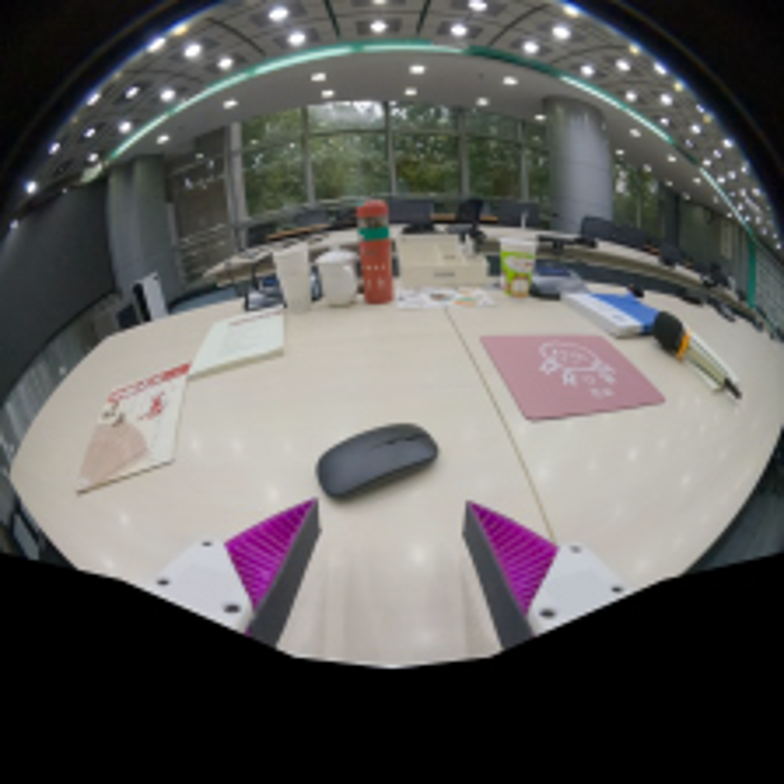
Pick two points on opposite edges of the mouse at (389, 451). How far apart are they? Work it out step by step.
Actual span ≈ 10.8 cm
Edge pixels: (318, 481), (429, 436)
Span in the image = √((429 - 318)² + (481 - 436)²) = 120 px
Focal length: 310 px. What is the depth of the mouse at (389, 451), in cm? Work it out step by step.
Distance from the camera = focal length × actual span / span in the image = 310 × 10.8 / 120 = 27.9 cm
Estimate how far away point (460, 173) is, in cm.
433.6
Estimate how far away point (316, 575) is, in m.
0.19
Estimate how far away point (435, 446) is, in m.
0.28
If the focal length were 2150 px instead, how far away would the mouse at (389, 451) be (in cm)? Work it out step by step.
Distance from the camera = focal length × actual span / span in the image = 2150 × 10.8 / 120 = 193.5 cm
